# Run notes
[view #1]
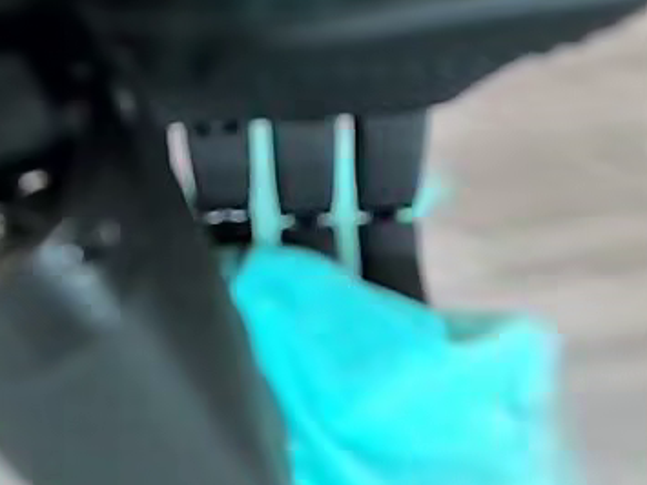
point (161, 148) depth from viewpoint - 6.3 cm.
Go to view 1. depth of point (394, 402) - 12.2 cm.
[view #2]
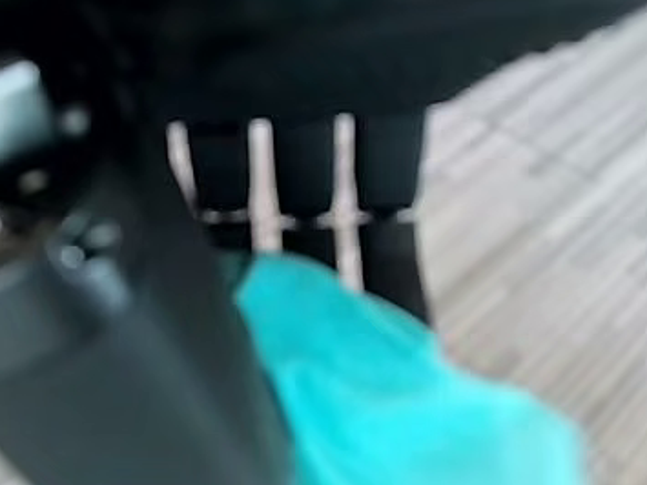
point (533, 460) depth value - 11.7 cm.
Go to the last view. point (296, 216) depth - 15.6 cm.
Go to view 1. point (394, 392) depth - 12.3 cm.
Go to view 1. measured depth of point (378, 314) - 13.1 cm.
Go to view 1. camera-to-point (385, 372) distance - 12.4 cm.
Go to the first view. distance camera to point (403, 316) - 13.1 cm.
